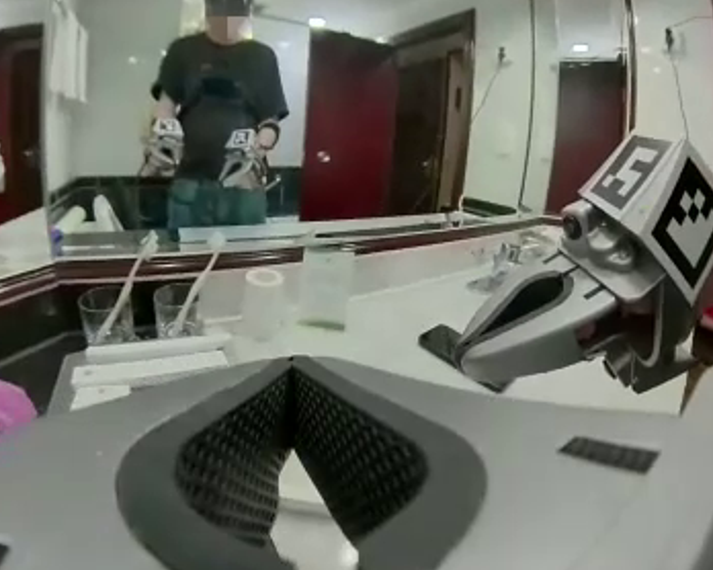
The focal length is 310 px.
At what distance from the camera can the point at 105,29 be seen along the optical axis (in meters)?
0.88

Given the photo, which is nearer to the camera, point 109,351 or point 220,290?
point 109,351

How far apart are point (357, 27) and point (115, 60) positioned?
5.420ft

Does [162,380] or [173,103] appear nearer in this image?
[162,380]

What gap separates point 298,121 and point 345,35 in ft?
2.32

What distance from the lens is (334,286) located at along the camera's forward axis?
568mm

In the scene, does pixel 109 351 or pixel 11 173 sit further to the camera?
pixel 11 173

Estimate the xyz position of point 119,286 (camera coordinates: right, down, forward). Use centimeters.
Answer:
(-35.6, 2.0, 39.4)

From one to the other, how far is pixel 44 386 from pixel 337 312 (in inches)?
18.68

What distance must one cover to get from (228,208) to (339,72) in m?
1.37

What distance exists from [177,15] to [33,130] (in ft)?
4.70

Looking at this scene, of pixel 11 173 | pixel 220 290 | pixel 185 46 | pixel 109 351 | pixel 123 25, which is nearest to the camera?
pixel 109 351

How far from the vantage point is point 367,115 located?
79.06 inches

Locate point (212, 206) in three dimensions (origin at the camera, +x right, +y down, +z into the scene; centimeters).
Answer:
(-54.5, -28.5, 105.9)

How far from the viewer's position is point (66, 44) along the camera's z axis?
592 mm

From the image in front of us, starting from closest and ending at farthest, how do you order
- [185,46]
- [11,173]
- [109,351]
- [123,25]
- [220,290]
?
1. [109,351]
2. [220,290]
3. [185,46]
4. [123,25]
5. [11,173]

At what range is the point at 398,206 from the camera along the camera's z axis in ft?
8.06

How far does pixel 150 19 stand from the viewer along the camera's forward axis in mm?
992

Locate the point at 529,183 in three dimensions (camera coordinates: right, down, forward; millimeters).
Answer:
(881, -456, 1449)

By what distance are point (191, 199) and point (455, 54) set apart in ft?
5.75

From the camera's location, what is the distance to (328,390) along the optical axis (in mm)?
95

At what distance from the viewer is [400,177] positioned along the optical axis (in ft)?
7.71

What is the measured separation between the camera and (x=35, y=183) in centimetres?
144.7
